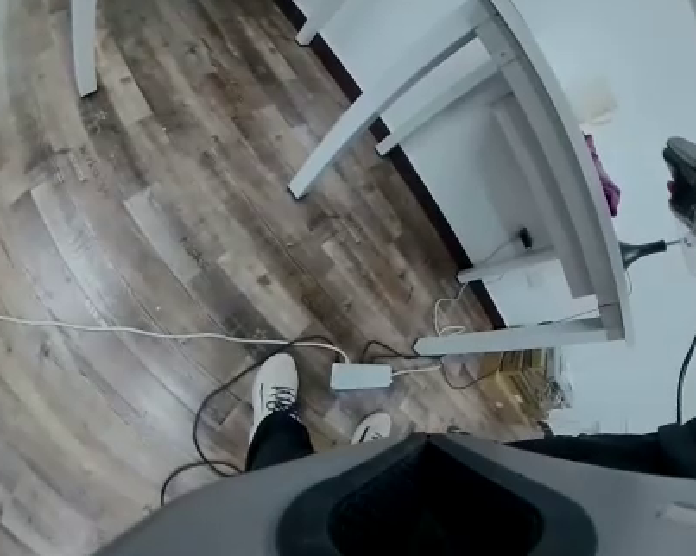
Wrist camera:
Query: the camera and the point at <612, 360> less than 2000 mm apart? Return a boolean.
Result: true
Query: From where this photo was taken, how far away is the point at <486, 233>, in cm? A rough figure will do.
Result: ~107 cm
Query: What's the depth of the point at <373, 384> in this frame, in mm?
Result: ~786 mm
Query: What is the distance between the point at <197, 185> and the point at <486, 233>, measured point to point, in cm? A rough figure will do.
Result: ~109 cm
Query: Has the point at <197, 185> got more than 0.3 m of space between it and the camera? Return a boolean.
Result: true
